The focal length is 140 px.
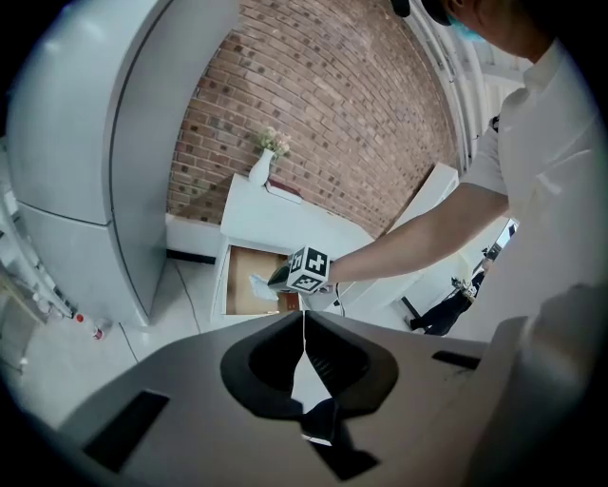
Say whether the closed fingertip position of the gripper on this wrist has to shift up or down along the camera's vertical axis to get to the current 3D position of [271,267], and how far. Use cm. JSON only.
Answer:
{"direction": "down", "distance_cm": 7.6}

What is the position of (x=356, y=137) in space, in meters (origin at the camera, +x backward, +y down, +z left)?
(-0.920, -0.789, -0.392)

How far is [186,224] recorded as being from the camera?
846 millimetres

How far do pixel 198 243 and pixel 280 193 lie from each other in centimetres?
75.9

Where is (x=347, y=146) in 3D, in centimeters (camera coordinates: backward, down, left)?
(-94.5, -71.7, -31.6)

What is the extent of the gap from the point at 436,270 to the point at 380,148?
2631 millimetres

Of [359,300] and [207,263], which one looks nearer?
[207,263]

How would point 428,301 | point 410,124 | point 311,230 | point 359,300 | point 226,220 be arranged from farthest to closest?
point 428,301 > point 359,300 > point 410,124 > point 311,230 > point 226,220

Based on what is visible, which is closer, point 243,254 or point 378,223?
point 243,254

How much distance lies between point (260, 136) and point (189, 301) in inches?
44.49

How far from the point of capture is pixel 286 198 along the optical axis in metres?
0.86

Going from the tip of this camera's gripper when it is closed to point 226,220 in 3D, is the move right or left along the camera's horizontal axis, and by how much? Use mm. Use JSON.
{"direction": "left", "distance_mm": 241}

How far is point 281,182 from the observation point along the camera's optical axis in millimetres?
967

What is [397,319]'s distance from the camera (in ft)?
6.58

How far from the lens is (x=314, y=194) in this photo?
1.13m

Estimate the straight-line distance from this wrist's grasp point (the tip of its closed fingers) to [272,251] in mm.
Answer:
437

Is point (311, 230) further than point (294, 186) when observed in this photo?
No

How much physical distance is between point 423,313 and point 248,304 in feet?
11.07

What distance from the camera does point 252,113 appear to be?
62.8 cm

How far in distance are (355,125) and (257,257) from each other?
1119mm

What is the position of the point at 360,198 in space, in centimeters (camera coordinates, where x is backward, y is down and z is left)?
(-133.2, -42.2, -54.4)

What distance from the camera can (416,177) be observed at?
1413mm

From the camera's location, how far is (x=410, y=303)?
249.4cm

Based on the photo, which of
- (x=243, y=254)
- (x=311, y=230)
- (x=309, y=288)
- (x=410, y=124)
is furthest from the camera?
(x=410, y=124)

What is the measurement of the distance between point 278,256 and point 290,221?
198mm

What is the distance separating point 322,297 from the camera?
124.9 centimetres

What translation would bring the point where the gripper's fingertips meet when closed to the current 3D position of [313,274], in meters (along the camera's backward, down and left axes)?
(-0.127, 0.002, -0.005)
